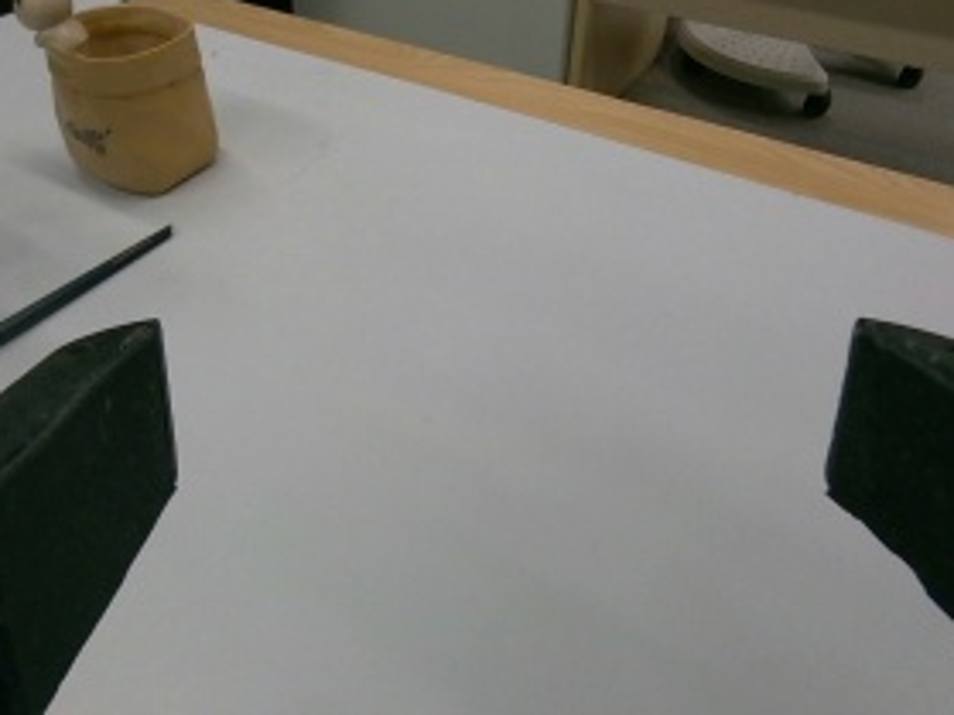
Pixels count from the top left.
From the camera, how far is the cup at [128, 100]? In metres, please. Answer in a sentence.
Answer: Along the camera's viewing axis, the cup at [128, 100] is 0.360 metres out.
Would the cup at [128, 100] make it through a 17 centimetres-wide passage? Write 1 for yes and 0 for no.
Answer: 1
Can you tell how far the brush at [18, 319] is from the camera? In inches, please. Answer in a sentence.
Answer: The brush at [18, 319] appears at a camera distance of 12.4 inches.
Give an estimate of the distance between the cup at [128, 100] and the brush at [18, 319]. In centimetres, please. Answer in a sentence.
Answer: The cup at [128, 100] and the brush at [18, 319] are 11.8 centimetres apart.
